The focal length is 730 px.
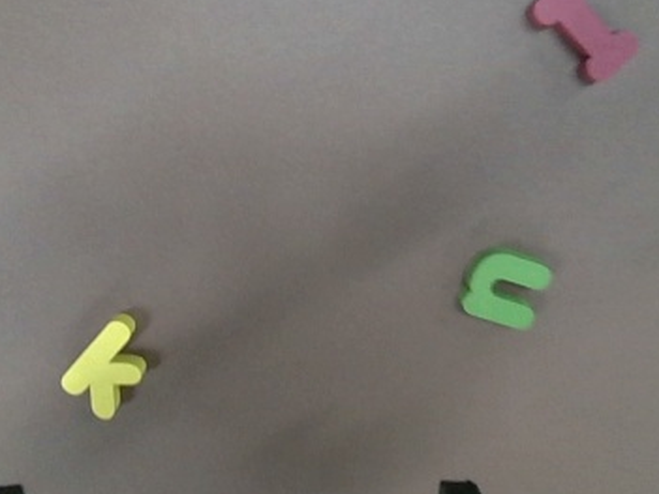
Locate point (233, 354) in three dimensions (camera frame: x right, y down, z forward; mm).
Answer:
(-34, 37, 253)

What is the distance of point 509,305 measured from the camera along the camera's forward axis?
0.791 feet

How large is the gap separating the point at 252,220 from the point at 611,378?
0.445ft

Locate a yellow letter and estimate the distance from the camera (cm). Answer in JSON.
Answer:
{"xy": [104, 367], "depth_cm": 24.4}

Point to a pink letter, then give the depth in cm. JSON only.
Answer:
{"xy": [584, 29], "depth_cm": 21.7}

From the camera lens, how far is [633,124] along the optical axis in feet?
0.77

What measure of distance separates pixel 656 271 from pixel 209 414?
0.16 metres

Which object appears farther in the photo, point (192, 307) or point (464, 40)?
point (192, 307)

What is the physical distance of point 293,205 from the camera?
238 millimetres

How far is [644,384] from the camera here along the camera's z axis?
10.21 inches

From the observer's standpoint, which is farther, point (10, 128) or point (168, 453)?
point (168, 453)

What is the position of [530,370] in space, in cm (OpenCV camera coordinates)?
(6.9, 4.3, 25.7)

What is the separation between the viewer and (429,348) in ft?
0.83

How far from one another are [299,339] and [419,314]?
0.04m

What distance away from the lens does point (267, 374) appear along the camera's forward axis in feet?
0.84

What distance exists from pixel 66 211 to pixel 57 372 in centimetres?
6.0

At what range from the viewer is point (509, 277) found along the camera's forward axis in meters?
0.24

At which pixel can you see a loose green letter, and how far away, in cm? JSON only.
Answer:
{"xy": [487, 280], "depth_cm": 23.9}

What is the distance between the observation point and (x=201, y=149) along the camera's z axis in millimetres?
232
